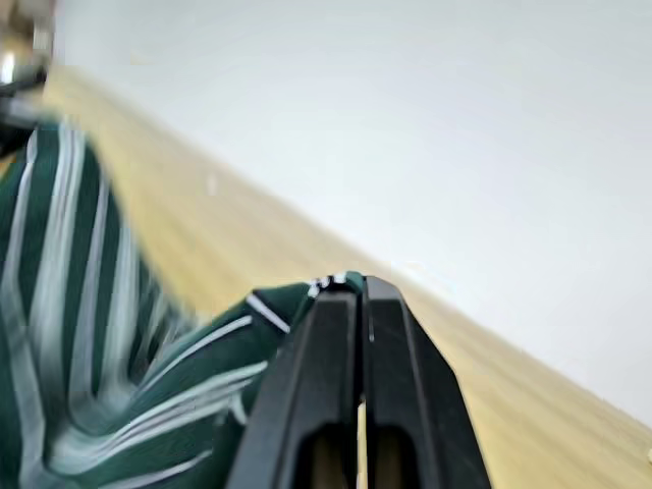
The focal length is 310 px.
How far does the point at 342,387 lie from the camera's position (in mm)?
61

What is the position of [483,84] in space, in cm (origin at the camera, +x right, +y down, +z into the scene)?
(28.8, -33.1, 57.6)

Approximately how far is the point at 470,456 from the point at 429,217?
66.1 centimetres

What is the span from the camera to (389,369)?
6.3 centimetres

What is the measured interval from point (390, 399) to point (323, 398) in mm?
13

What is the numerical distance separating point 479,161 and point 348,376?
0.649 metres

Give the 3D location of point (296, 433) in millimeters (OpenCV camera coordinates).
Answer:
(-5, 30, 54)

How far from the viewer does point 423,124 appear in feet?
2.122

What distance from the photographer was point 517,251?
1.940 ft

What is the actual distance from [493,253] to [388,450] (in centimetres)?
64.5

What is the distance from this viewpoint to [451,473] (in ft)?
0.158

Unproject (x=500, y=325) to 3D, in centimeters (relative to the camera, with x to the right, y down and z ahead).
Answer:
(34.9, 12.9, 62.8)

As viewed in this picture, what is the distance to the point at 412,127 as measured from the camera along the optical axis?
2.163 feet

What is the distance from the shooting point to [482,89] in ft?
1.899

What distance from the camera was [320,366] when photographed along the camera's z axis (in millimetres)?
64

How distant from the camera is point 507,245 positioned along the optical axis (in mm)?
597

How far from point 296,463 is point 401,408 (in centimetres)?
2.1
